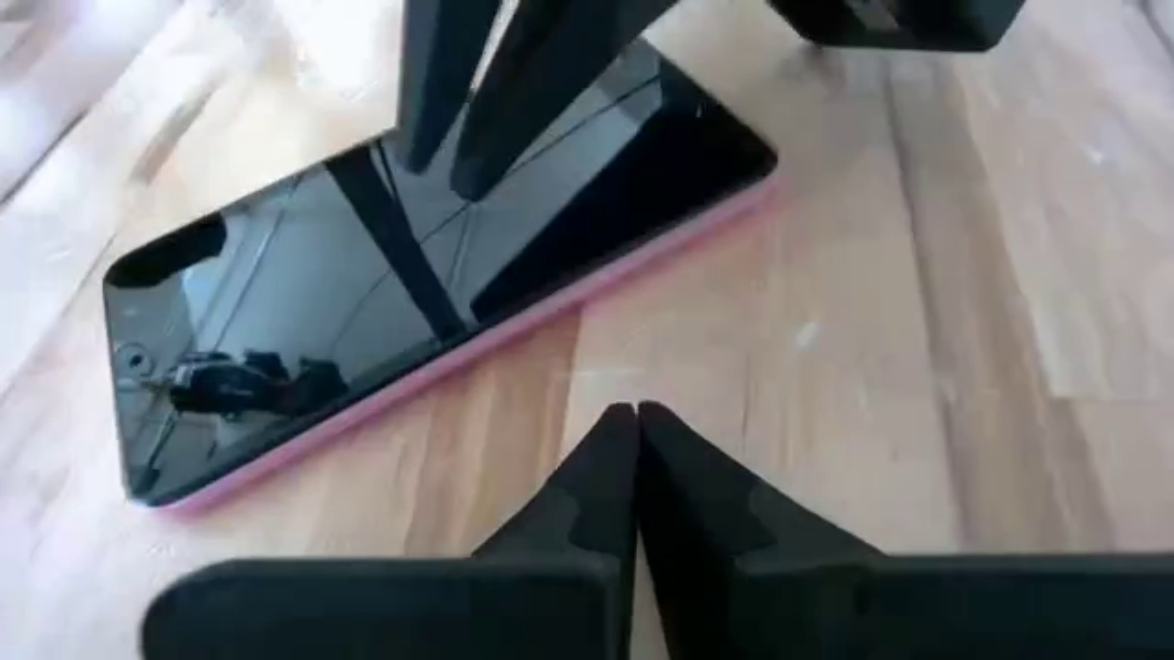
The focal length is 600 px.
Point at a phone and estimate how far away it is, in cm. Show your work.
Pixel: (299, 308)
Opposite edges: (116, 404), (710, 97)
Apparent span = √((710 − 116)² + (404 − 97)²) = 669 px
Physical span ≈ 15.0 cm
Distance from the camera = focal length × physical span / apparent span = 600 × 15.0 / 669 = 13.5 cm
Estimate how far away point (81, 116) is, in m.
0.19
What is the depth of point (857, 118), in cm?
14.4
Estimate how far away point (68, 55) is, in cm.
21.4
